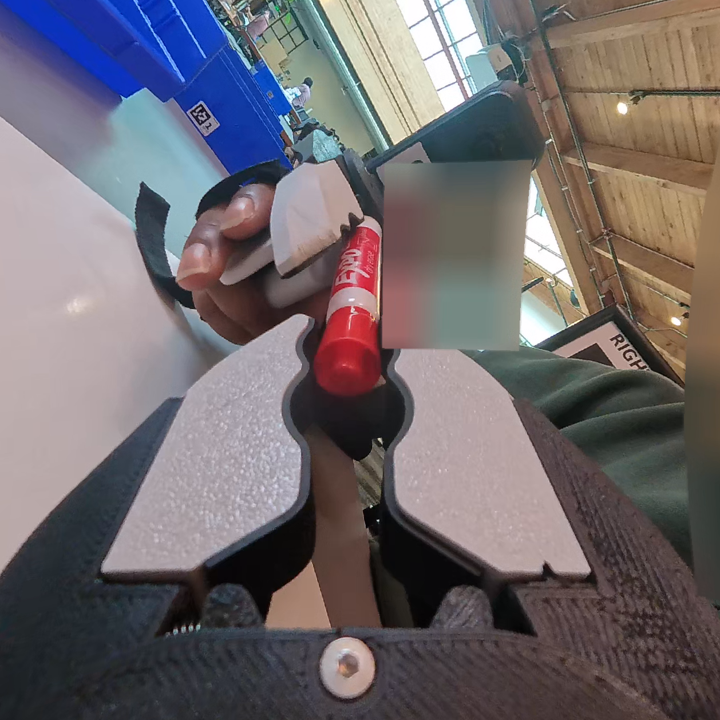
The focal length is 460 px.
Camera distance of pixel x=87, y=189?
0.246 meters

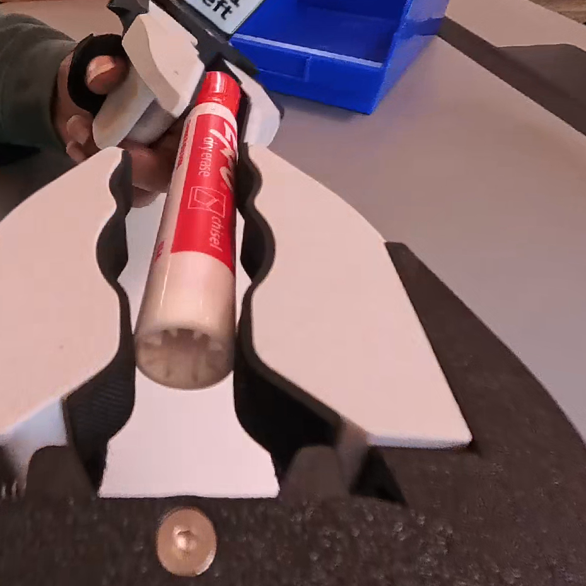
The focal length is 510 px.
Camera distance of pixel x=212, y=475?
0.217 meters

